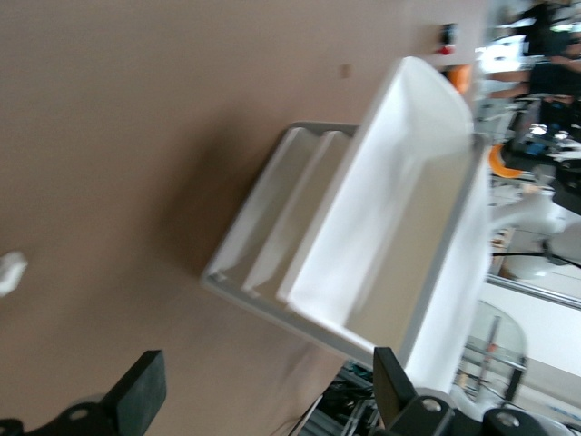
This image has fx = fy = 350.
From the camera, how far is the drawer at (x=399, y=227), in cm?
approximately 43.3 cm
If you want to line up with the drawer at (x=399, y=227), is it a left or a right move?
right
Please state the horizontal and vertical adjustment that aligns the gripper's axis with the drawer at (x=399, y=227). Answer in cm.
right by 14.1 cm, up by 3.2 cm
